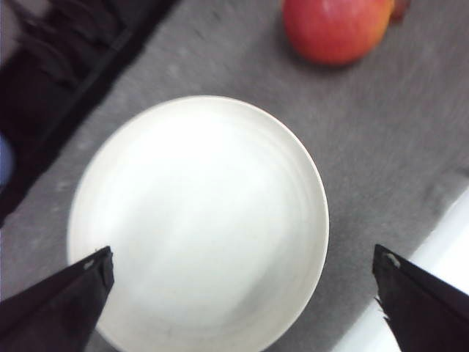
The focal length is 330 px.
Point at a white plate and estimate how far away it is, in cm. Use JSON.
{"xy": [202, 194], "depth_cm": 27.5}
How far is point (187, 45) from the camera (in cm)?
32.1
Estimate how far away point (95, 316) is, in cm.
10.2
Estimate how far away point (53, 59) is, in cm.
32.5
